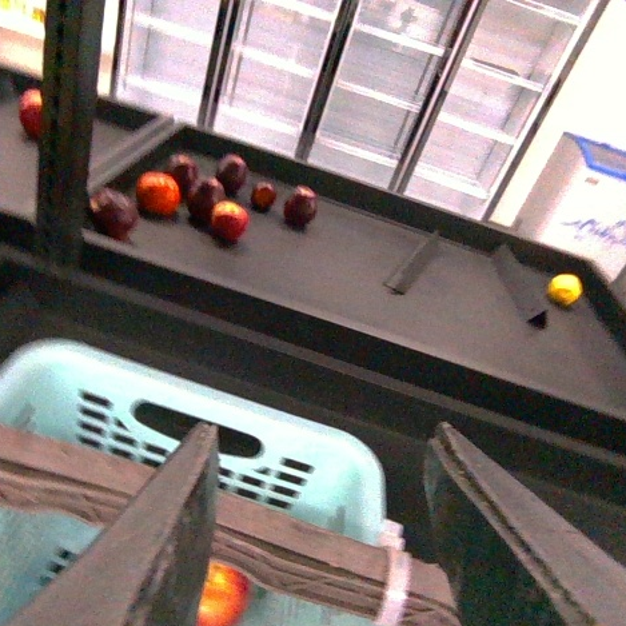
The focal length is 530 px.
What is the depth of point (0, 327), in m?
0.655
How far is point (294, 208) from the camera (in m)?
1.231
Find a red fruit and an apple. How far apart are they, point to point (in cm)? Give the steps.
Red fruit: at (228, 223), depth: about 106.4 cm
Apple: at (299, 207), depth: about 122.5 cm
Offset in the image plane: about 16.3 cm
Depth offset = 122.5 - 106.4 = 16.1 cm
Distance = sqrt(offset in the image plane^2 + depth offset^2) = sqrt(16.3^2 + 16.1^2) = 22.9 cm
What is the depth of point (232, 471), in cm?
44.2
